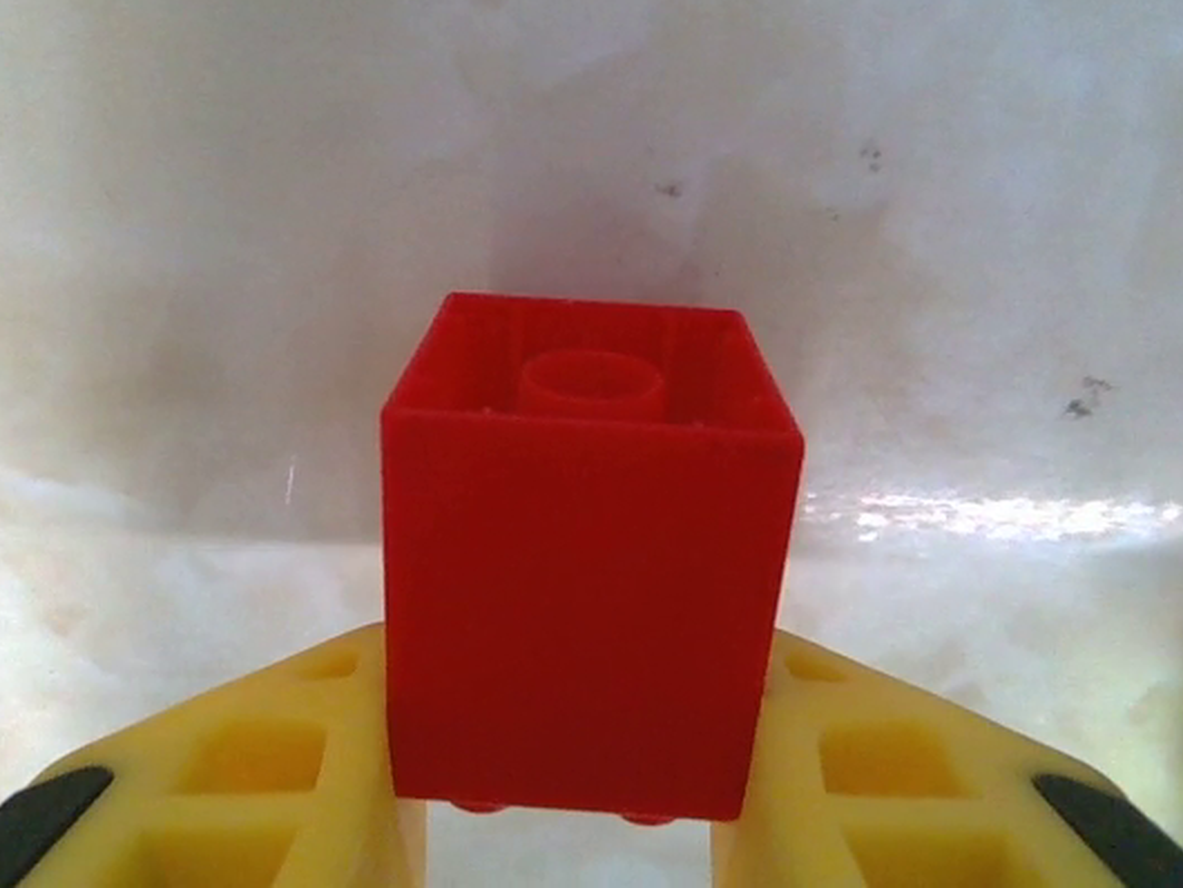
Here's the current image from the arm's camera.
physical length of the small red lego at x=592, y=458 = 47 millimeters.
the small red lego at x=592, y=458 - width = 31 millimeters.
